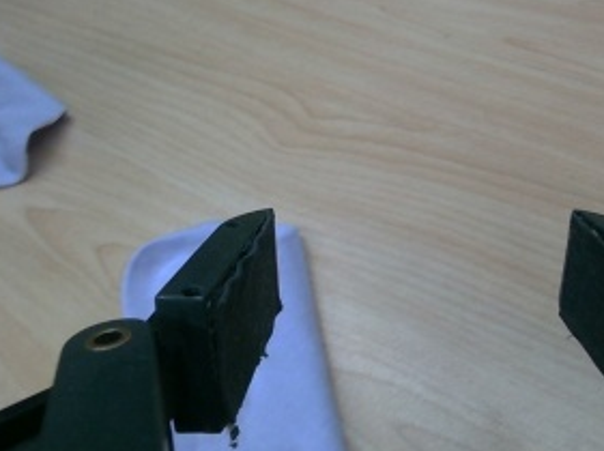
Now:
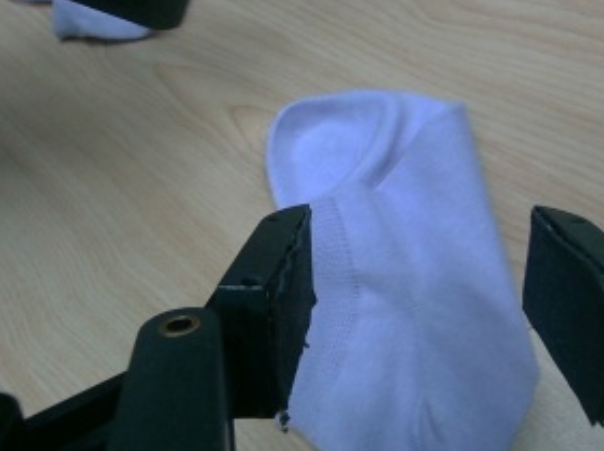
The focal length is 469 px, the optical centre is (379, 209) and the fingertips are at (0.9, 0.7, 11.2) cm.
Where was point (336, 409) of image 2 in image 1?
out of view
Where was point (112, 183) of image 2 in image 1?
out of view
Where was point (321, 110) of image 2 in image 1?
[175, 244]
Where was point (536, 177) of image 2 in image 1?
[362, 287]
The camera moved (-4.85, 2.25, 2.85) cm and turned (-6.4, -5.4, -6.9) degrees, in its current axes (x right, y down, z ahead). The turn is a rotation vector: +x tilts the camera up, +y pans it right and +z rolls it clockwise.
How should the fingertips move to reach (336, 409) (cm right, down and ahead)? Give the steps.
In image 1: out of view, so can't triangulate
Depth ≈ 13.3 cm
Right of the camera = (x − centre x) × depth / focal length = (336 − 379) × 13.3 / 469 = -1.2 cm
Down from the camera = (y − centre y) × depth / focal length = (409 − 209) × 13.3 / 469 = 5.7 cm
Offset = (right, down, depth) − fingertips = (-1.2, 5.7, 13.3) − (0.9, 0.7, 11.2) = (-2.1, 5.0, 2.1) cm
Is that point where the fingertips would close? no
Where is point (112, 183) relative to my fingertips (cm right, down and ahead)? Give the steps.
In image 1: out of view, so can't triangulate
Depth ≈ 19.4 cm
Right of the camera = (x − centre x) × depth / focal length = (112 − 379) × 19.4 / 469 = -11.0 cm
Down from the camera = (y − centre y) × depth / focal length = (183 − 209) × 19.4 / 469 = -1.1 cm
Offset = (right, down, depth) − fingertips = (-11.0, -1.1, 19.4) − (0.9, 0.7, 11.2) = (-11.9, -1.8, 8.2) cm
Is that point where the fingertips would close? no
